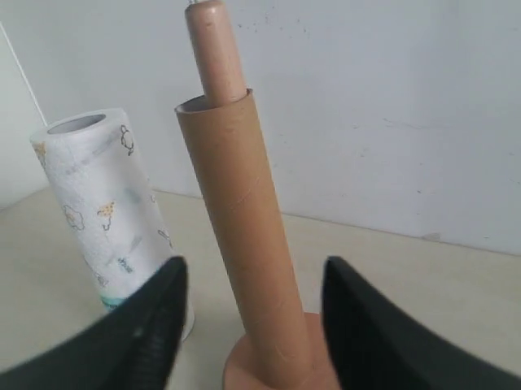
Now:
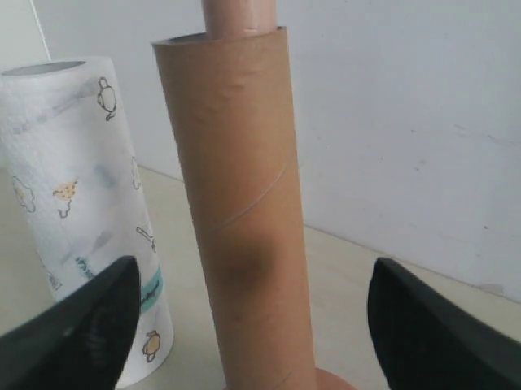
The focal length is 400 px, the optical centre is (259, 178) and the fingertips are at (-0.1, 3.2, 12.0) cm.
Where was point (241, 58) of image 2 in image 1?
[230, 115]
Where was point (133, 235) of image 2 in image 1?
[156, 236]
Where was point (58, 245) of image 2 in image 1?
[103, 252]
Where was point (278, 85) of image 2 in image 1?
[251, 125]
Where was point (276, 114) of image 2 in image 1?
[253, 141]
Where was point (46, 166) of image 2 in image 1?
[91, 194]
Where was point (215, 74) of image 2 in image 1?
[216, 125]
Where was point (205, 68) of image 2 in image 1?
[210, 123]
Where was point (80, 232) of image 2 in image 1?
[119, 239]
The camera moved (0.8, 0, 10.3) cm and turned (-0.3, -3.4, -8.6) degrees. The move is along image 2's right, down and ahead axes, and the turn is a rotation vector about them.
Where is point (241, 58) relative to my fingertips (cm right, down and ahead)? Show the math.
Match in image 1: (230, 115)
Lens distortion: small
Corrected for the turn = (230, 115) rotated by (0.3, 3.4, 8.6) degrees = (264, 111)
Disparity in y = 111 - 58 = 53 px
Pixels from centre = 111 - 178 = -67 px
Depth = (focal length * move down - pixels from centre * move ahead) / disparity = (400 * 0 - (-67) * 10.3) / 53 = (0 - (-690.1)) / 53 = 690.1 / 53 = 13.0 cm
Right of the camera = (x - centre x) * depth / focal length = (241 - 259) * 13.0 / 400 = -0.6 cm
Down from the camera = (y - centre y) * depth / focal length = (58 - 178) * 13.0 / 400 = -3.9 cm
Offset = (right, down, depth) - fingertips = (-0.6, -3.9, 13.0) - (-0.1, 3.2, 12.0) = (-0.5, -7.1, 1.0) cm
If I closed now, would that point be between the fingertips? no
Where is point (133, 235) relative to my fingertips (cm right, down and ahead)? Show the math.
Match in image 1: (156, 236)
Lens distortion: small
Corrected for the turn = (156, 236) rotated by (0.3, 3.4, 8.6) degrees = (174, 219)
Disparity in x = 174 - 133 = 41 px
Pixels from centre = 174 - 259 = -85 px
Depth = (focal length * move right - pixels from centre * move ahead) / disparity = (400 * 0.8 - (-85) * 10.3) / 41 = (320 - (-875.5)) / 41 = 1195.5 / 41 = 29.2 cm
Right of the camera = (x - centre x) * depth / focal length = (133 - 259) * 29.2 / 400 = -9.2 cm
Down from the camera = (y - centre y) * depth / focal length = (235 - 178) * 29.2 / 400 = 4.2 cm
Offset = (right, down, depth) - fingertips = (-9.2, 4.2, 29.2) - (-0.1, 3.2, 12.0) = (-9.1, 1.0, 17.2) cm
If I closed now, would that point be between the fingertips? no
